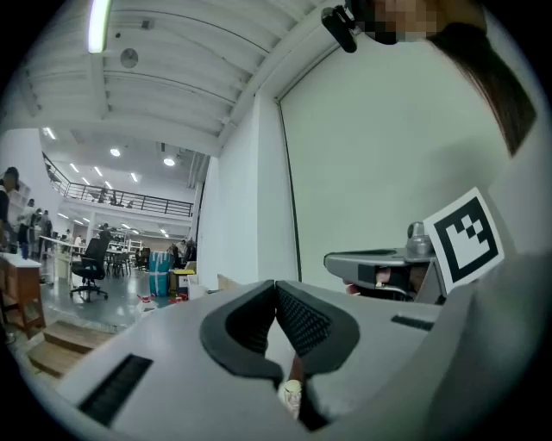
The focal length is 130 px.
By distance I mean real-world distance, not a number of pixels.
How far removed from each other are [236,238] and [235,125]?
146.9cm

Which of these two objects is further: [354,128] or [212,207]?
[212,207]

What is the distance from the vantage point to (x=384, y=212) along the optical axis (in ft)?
1.259

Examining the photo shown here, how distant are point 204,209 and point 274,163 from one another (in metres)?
1.922

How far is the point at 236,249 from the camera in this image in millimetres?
813

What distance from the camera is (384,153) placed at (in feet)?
1.295

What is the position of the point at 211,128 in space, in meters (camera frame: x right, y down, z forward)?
(-0.943, -1.342, 1.618)

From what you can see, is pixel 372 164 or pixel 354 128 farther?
pixel 354 128

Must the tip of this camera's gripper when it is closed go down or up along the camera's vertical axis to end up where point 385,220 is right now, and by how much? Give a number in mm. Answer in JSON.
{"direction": "up", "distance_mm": 42}

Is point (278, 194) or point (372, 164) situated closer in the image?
point (372, 164)

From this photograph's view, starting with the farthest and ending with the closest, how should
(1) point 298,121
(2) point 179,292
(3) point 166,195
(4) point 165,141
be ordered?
(3) point 166,195 → (2) point 179,292 → (4) point 165,141 → (1) point 298,121

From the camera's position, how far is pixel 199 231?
2.333 metres

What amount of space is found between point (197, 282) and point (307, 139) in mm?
2746

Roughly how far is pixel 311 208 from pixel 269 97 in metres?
1.213

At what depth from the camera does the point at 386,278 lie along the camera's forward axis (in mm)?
97

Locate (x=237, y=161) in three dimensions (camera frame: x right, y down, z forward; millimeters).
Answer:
(-343, -525, 1130)

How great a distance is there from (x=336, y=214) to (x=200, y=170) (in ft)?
21.332

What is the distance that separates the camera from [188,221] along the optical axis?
233.57 inches

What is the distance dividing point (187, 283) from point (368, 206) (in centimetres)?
292.5

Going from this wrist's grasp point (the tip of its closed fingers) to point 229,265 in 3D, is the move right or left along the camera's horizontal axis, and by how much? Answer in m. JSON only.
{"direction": "left", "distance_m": 0.331}

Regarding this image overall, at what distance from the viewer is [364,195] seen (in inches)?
17.65

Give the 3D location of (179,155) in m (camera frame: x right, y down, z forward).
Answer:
(-4.105, -2.709, 4.586)

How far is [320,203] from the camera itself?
1.972 ft

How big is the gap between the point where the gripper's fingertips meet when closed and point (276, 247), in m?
0.512

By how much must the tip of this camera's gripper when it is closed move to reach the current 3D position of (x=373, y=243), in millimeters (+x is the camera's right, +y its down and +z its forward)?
(348, 40, 289)

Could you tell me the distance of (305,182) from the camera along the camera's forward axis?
2.268 feet

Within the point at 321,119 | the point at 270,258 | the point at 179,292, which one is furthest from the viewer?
the point at 179,292
